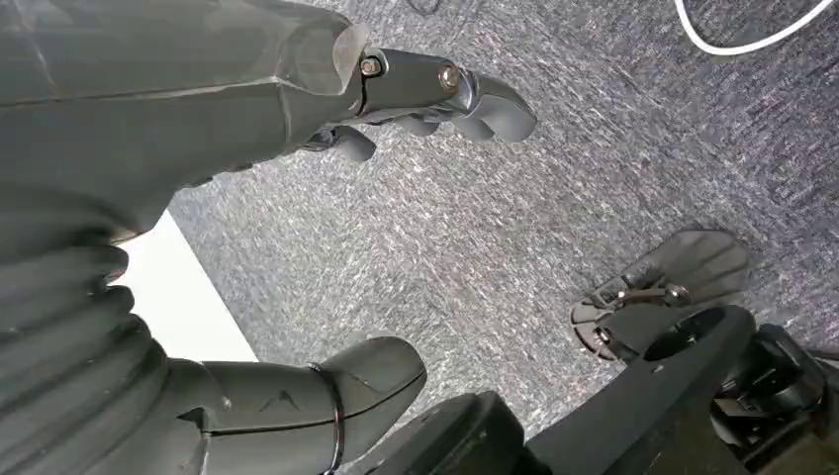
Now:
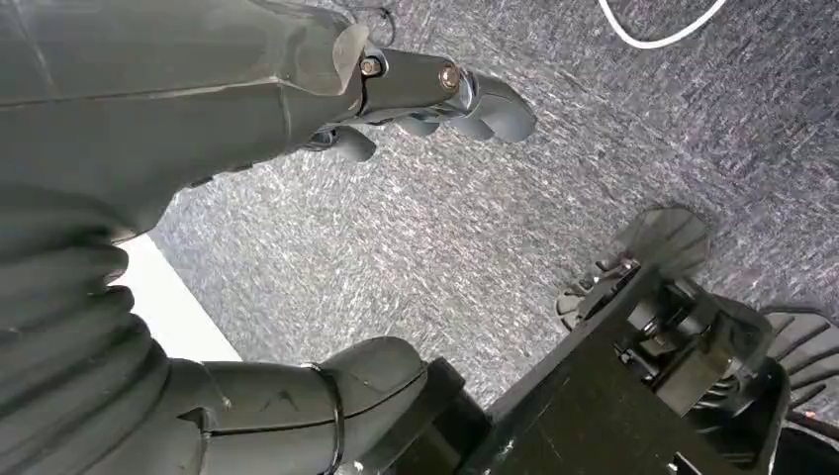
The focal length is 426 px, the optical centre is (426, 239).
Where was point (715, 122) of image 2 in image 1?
[779, 145]
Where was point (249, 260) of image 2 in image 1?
[253, 221]
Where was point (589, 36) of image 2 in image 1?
[654, 32]
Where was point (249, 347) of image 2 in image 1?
[242, 308]
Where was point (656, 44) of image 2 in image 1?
[729, 51]
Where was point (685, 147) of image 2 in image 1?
[739, 168]
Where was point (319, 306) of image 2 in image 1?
[319, 277]
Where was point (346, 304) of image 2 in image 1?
[348, 279]
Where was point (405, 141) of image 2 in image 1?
hidden
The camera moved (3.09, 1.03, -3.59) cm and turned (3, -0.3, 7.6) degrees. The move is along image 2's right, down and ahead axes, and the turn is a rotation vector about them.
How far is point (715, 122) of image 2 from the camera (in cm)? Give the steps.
Match in image 1: (779, 145)
Lens distortion: small
With the camera's turn undone = (779, 145) rotated by (-3, 0.3, -7.6) degrees = (764, 122)
Shift in x = 764 - 715 = 49 px
Pixels from centre = 764 - 426 = 338 px
Depth = (focal length * move right - pixels from centre * move ahead) / shift = (426 * 3.09 - 338 * (-3.59)) / 49 = (1316.34 - (-1213.42)) / 49 = 2529.76 / 49 = 51.6 cm
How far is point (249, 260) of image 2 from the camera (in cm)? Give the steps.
Match in image 1: (253, 221)
Lens distortion: small
With the camera's turn undone = (253, 221) rotated by (-3, 0.3, -7.6) degrees = (256, 266)
Shift in x = 256 - 249 = 7 px, too small to triangulate
Estimated depth ≈ 112.8 cm
